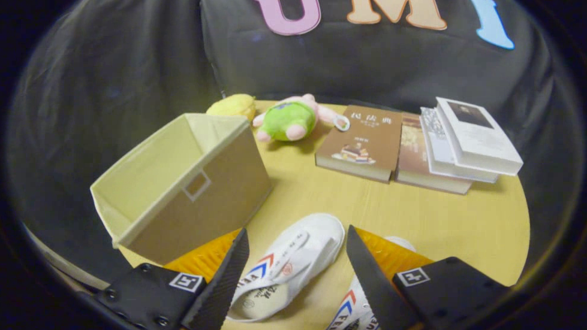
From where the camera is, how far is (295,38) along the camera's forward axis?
62.3 cm

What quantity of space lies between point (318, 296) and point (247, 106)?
584 millimetres

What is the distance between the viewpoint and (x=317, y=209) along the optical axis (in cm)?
33.8

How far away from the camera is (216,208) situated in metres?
0.265

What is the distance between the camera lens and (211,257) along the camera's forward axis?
0.096 m

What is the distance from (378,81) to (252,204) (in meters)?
0.638

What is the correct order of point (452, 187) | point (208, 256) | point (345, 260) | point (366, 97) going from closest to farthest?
1. point (208, 256)
2. point (345, 260)
3. point (452, 187)
4. point (366, 97)

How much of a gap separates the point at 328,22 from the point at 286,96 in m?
0.423

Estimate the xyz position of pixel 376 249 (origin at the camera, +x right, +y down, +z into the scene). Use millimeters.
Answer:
(51, 61, 104)

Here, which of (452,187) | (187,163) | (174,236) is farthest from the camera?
(187,163)

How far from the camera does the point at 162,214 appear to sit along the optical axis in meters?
0.183

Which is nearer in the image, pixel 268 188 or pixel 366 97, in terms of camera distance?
pixel 268 188

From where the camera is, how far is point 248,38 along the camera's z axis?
2.266 ft

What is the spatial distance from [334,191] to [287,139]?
0.193 meters

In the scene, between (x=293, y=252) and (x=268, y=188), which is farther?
(x=268, y=188)

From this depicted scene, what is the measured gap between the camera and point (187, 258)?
91 millimetres

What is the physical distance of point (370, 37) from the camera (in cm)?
50.2

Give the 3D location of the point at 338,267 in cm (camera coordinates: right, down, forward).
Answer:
(6.4, 17.2, 24.5)

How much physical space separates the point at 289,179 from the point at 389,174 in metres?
0.201

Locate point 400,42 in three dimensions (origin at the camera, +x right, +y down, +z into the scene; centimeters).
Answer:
(36.0, -46.8, 46.1)

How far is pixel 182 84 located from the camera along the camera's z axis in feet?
2.525

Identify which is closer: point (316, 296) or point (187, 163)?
point (316, 296)

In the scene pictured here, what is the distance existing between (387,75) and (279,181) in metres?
0.572
